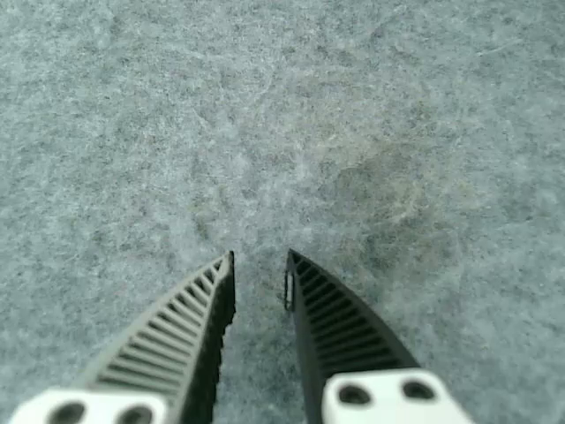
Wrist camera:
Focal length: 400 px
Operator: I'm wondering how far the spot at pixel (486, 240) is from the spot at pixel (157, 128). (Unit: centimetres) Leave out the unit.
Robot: 16.4
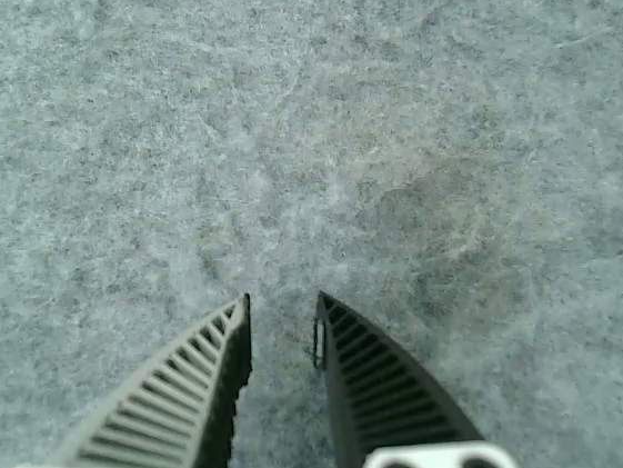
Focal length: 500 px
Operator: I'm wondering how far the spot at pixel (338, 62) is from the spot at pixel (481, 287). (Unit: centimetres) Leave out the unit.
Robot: 10.0
